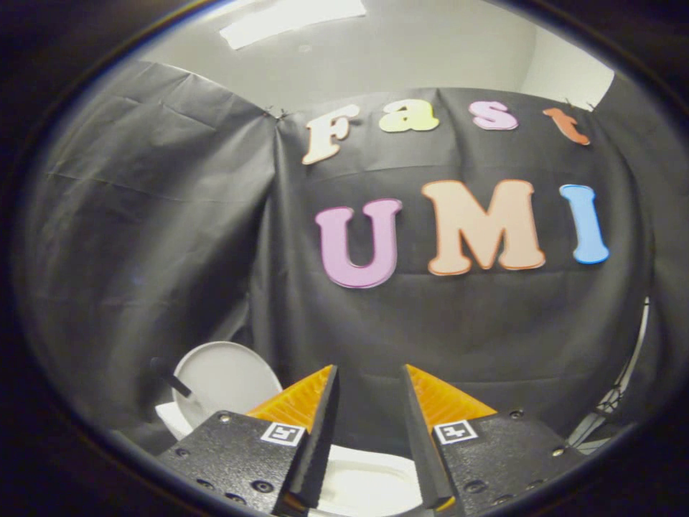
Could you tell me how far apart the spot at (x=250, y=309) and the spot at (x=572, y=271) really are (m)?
1.053 meters.
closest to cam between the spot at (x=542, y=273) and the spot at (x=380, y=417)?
The spot at (x=542, y=273).
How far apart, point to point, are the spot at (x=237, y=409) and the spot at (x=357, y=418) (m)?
0.436 meters.
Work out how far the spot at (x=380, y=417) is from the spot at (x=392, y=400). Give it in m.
0.103 meters.
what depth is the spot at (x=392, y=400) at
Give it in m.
0.583 meters.
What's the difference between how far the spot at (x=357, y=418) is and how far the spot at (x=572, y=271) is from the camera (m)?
0.203 meters.
